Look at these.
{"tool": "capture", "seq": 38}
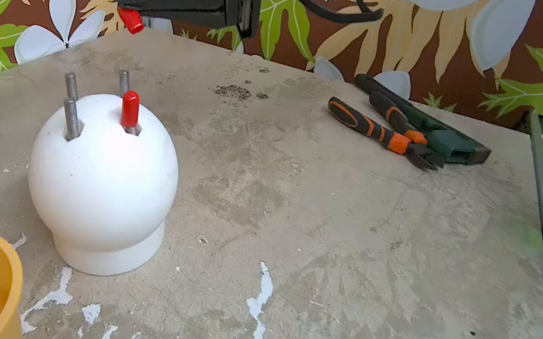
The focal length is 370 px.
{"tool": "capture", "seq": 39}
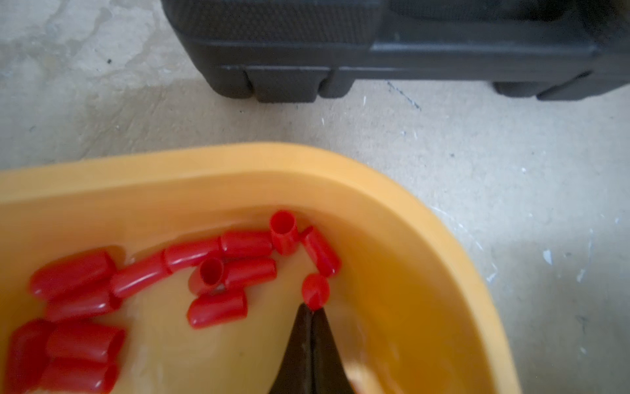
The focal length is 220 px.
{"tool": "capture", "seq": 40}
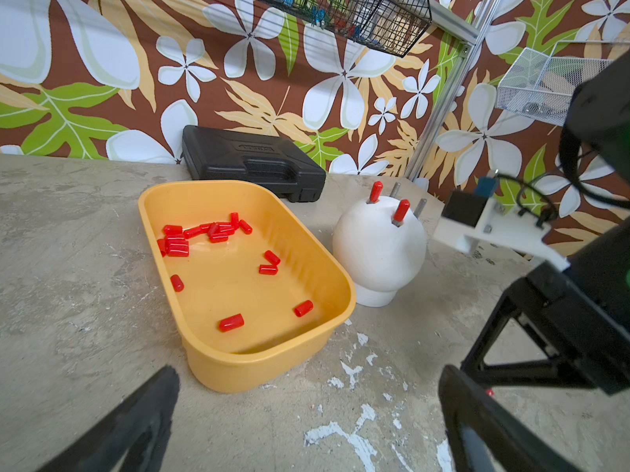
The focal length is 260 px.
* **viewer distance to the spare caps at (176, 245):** 31 cm
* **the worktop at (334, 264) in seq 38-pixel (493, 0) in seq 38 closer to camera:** the worktop at (334, 264) in seq 38
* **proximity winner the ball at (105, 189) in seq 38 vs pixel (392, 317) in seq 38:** the ball at (105, 189) in seq 38
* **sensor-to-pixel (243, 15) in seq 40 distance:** 46 cm
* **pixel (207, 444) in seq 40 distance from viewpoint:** 19 cm
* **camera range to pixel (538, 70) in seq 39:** 10 cm
